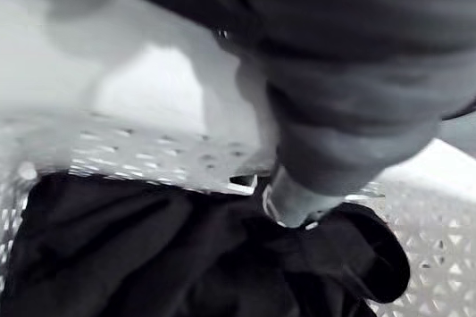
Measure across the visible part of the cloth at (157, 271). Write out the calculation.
Actual size: about 23.2 cm
Endpoints: (10, 271), (408, 271)
Size in the image = 408 - 10 = 398 px
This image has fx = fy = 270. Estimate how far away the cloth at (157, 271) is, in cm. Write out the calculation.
Depth = focal length * actual size / size in the image = 270 * 23.2 / 398 = 15.7 cm
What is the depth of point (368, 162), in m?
0.07
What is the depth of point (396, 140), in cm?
6.5
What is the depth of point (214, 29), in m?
0.07
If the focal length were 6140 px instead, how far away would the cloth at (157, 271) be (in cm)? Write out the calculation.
Depth = focal length * actual size / size in the image = 6140 * 23.2 / 398 = 357.9 cm
